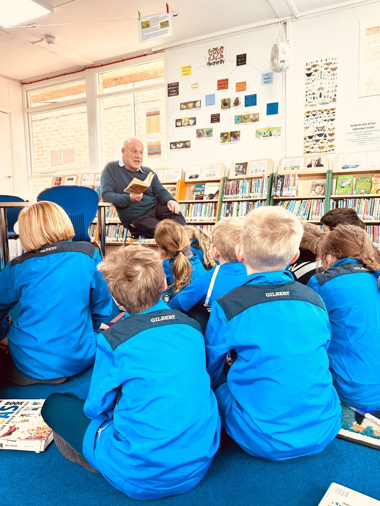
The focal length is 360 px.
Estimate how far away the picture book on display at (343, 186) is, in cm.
427.7
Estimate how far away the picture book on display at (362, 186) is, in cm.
418.8
